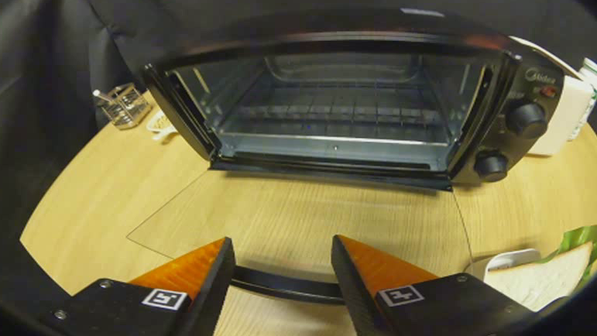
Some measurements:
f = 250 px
(1) From this vantage point, how far off is the point at (298,162)? A rough figure will do.
Solution: 0.32 m.
(2) Depth order question: does the point at (496,125) come after the point at (379,190) going away from the camera?
Solution: No.
(3) In the actual world, the point at (379,190) is how far from the point at (317,320)? A rough figure will do.
Solution: They're about 0.18 m apart.
(4) Between the point at (399,197) and the point at (93,196), which is nearer the lens?
Solution: It's the point at (399,197).
(5) please estimate depth for the point at (464,215)
A rough figure will do.
Solution: Looks like 0.24 m.
